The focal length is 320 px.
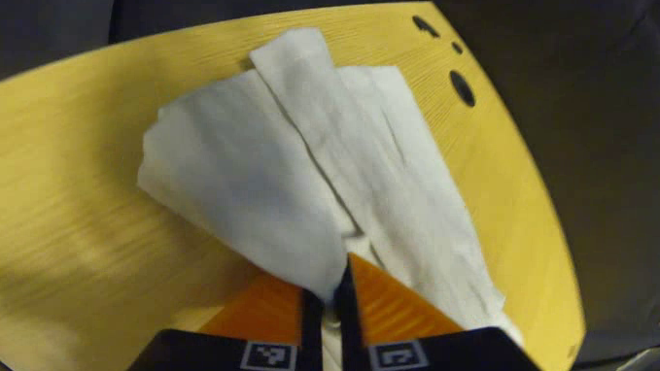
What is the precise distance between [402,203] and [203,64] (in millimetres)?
142

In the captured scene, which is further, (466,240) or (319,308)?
(466,240)

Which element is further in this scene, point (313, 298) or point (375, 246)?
point (375, 246)

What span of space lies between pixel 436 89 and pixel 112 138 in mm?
300

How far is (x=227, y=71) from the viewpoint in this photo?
0.468 feet

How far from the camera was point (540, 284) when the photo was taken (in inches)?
14.12

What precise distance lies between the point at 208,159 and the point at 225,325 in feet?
0.234

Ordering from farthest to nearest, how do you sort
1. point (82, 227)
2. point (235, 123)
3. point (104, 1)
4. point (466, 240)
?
1. point (104, 1)
2. point (466, 240)
3. point (235, 123)
4. point (82, 227)

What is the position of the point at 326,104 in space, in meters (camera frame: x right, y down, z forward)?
(-0.002, -0.050, 0.165)

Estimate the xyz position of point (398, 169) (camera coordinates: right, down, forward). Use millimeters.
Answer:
(43, -11, 193)

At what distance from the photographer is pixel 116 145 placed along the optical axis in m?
0.099

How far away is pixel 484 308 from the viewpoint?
217 millimetres

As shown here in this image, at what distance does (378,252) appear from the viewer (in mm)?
168

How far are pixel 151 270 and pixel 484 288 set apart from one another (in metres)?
0.237

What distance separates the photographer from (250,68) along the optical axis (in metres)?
0.152

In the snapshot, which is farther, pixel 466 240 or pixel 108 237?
pixel 466 240

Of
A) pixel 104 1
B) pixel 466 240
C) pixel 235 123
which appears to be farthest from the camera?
pixel 104 1

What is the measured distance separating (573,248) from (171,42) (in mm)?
721

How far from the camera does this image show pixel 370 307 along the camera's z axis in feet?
0.317

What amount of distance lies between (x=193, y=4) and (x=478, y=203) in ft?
1.729

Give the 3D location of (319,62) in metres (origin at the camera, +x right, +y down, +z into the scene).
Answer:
(-0.006, -0.080, 0.166)

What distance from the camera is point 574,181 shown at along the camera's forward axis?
422 mm

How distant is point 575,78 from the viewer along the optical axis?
316 millimetres
